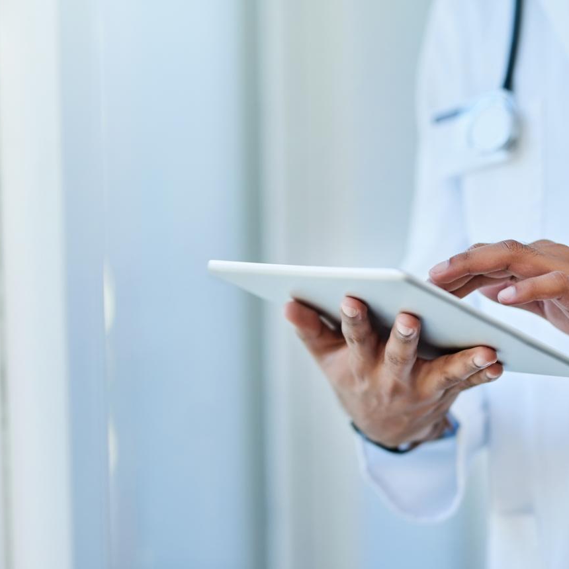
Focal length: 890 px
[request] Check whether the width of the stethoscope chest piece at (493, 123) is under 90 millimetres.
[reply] yes
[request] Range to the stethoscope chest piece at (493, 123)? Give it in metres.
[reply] 0.707 metres
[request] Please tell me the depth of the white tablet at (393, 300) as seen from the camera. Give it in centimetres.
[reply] 47.0 centimetres
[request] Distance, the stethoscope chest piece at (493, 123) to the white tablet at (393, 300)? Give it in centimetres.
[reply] 28.3 centimetres
